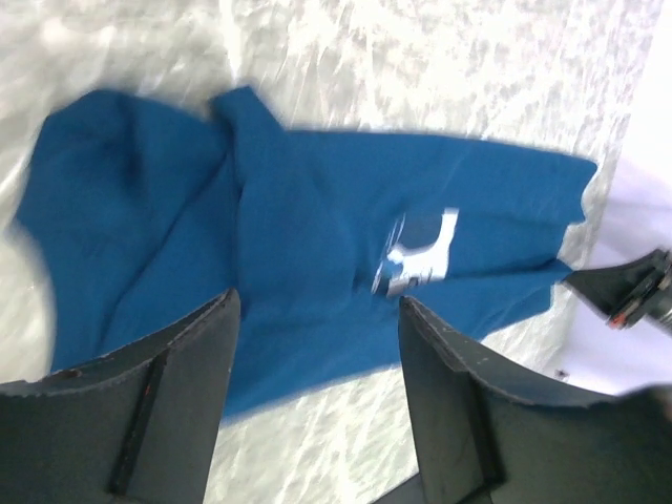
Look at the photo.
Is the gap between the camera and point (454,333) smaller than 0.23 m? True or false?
True

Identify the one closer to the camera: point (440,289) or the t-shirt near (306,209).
That's the t-shirt near (306,209).

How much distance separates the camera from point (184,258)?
About 25.6 cm from the camera.

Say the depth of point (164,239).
Point (164,239) sits about 24.7 cm away.

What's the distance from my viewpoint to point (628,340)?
Around 67.9 cm.

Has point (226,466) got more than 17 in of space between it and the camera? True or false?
False

